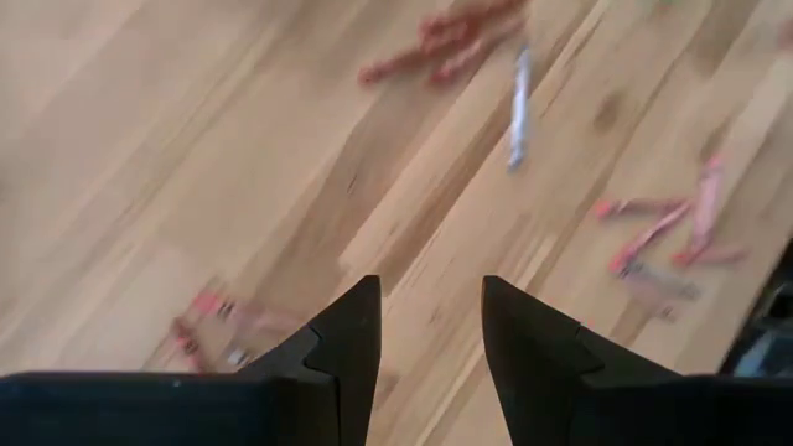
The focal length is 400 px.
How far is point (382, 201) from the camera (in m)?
0.272
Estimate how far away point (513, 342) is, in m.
0.081
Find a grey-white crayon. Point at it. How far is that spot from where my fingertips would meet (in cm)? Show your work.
Where the fingertips would meet: at (436, 296), depth ≈ 11.0 cm
Grey-white crayon: at (518, 128), depth ≈ 29.8 cm
Forward = object depth - fingertip depth = 29.8 - 11.0 = 18.8 cm
Right of the fingertips ≈ 7.9 cm
Down from the fingertips ≈ -9.2 cm
Straight-line distance = sqrt(forward^2 + right^2 + down^2) = sqrt(18.8^2 + 7.9^2 + (-9.2)^2) = 22.4 cm
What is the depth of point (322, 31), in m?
0.254
